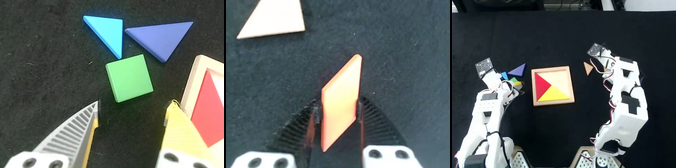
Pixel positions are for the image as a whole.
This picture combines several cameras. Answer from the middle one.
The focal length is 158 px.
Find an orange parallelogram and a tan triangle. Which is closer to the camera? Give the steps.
Orange parallelogram: at (341, 98), depth ≈ 11.4 cm
Tan triangle: at (275, 19), depth ≈ 8.4 cm
Comparison: 8.4 < 11.4
Answer: tan triangle
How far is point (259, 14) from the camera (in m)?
0.081
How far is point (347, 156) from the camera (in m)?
0.141
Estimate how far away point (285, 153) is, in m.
0.079
